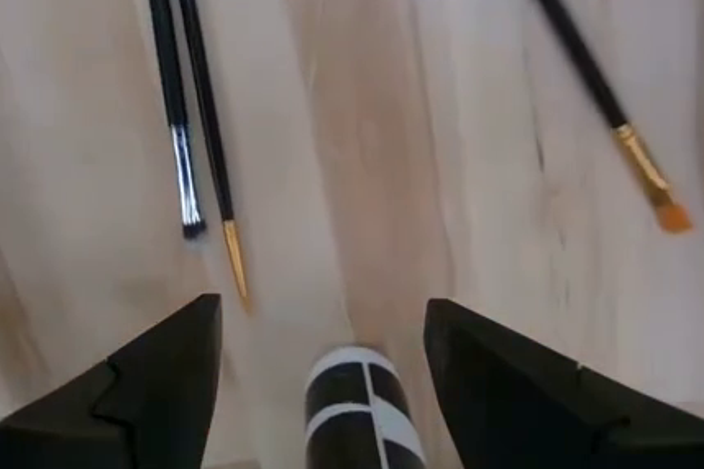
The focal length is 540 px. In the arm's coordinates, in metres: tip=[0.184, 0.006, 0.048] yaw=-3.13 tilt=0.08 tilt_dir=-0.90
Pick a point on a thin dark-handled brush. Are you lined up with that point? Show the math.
Thin dark-handled brush: pixel (672, 214)
Spot straight below the gripper: (320, 225)
Offset right in the picture ~ 0.110 m
Offset up in the picture ~ 0.006 m
Picture right, in the arm's axes = (cos(yaw), sin(yaw)) = (cos(-3.13), sin(-3.13)) = (-1.000, -0.012)
Picture up, in the arm's axes = (-sin(yaw), cos(yaw)) = (0.012, -1.000)
Move = offset right * picture right + offset up * picture up = 0.110 * (-1.000, -0.012) + 0.006 * (0.012, -1.000) = (-0.110, -0.007) m
New position = tip + move = (0.184, 0.006) + (-0.110, -0.007) = (0.074, -0.001) m
Length of the move = sqrt((-0.110)**2 + (-0.007)**2) = 0.110 m
Lined up (within 0.02 m)? 0.110 >= 0.02, so no
